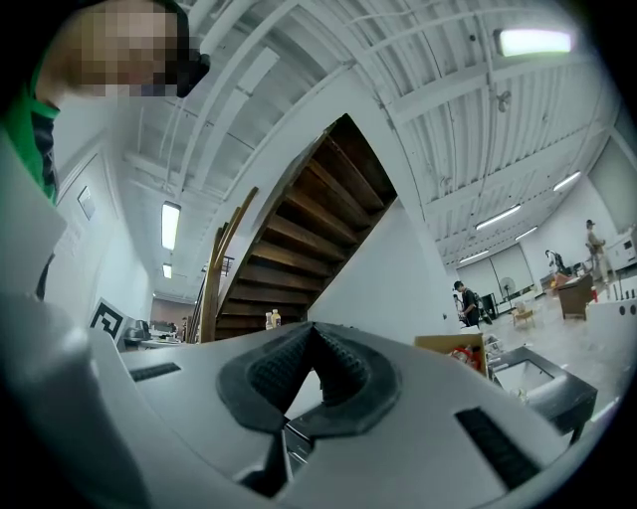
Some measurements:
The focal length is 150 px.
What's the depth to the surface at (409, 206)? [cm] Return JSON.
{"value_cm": 180.6}
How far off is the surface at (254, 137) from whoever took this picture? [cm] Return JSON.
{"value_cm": 115.8}
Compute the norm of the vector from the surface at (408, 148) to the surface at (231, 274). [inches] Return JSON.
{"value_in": 80.4}
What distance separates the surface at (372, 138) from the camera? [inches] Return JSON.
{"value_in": 39.4}
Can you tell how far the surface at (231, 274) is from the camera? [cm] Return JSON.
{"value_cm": 136.4}
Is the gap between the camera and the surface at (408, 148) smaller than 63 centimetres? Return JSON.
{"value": false}
